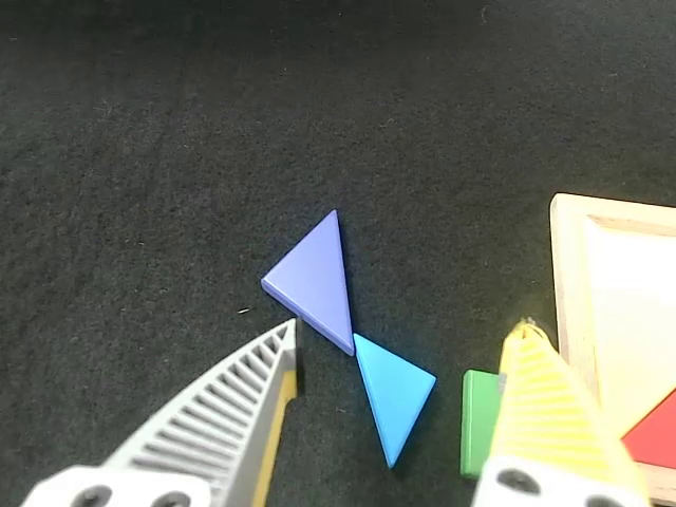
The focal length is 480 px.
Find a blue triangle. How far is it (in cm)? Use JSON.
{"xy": [394, 391], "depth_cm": 17.2}
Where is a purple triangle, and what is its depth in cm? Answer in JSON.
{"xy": [313, 281], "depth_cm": 19.5}
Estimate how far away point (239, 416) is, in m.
0.097
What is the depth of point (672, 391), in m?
0.170
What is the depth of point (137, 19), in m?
0.300
